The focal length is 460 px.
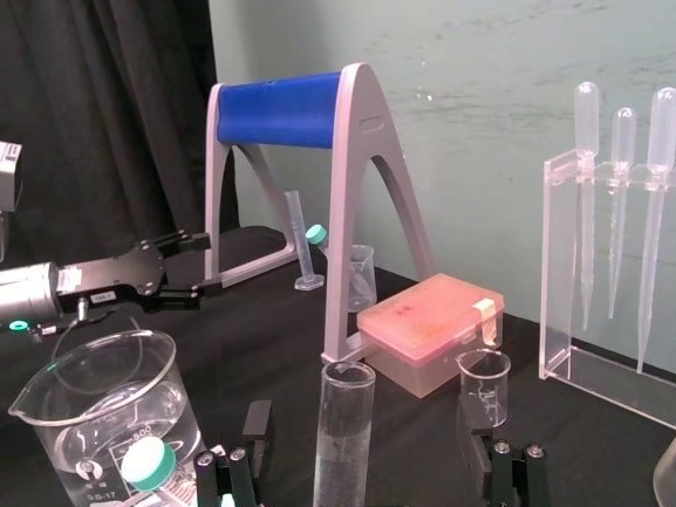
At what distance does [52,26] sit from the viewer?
1.01 metres

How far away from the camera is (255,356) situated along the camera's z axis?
1.630 ft

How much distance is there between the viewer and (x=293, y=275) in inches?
26.52

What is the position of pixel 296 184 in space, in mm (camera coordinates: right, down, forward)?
(-111, -188, 1253)

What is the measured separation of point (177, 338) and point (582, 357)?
1.438 feet

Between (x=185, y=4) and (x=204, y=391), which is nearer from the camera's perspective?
(x=204, y=391)

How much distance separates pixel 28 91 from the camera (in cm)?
106.5

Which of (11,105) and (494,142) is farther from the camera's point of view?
(11,105)

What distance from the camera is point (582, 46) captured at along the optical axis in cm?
59.1

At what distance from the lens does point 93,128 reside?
1076mm

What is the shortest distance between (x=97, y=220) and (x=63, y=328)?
79.9 centimetres

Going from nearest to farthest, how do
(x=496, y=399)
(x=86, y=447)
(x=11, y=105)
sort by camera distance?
(x=86, y=447) → (x=496, y=399) → (x=11, y=105)

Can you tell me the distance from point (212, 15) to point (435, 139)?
883 mm

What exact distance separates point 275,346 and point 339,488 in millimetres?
364

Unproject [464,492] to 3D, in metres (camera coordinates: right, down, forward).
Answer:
(0.085, 0.161, 0.309)

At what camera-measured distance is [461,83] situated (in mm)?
755

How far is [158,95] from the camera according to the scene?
90.5 centimetres

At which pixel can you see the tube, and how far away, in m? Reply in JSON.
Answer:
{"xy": [343, 431], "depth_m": 0.147}
